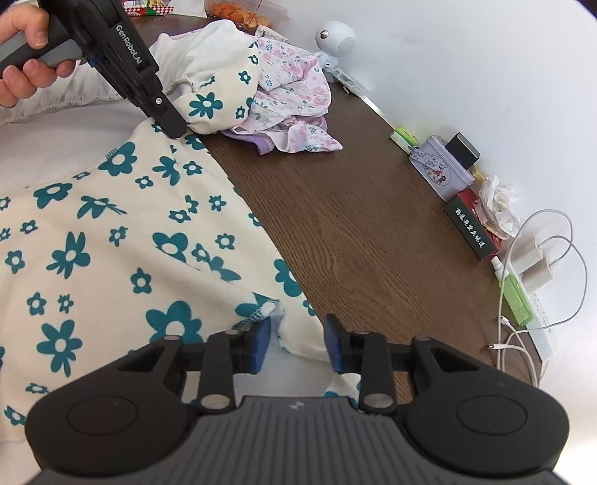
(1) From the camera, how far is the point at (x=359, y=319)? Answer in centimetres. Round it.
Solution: 21 centimetres
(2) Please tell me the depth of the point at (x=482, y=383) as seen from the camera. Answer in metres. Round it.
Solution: 0.05 metres
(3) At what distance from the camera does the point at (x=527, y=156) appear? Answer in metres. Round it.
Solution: 0.34 metres
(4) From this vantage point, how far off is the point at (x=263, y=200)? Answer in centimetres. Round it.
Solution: 23 centimetres
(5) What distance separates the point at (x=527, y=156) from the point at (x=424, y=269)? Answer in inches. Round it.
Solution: 12 inches
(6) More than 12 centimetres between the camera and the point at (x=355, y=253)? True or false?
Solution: true
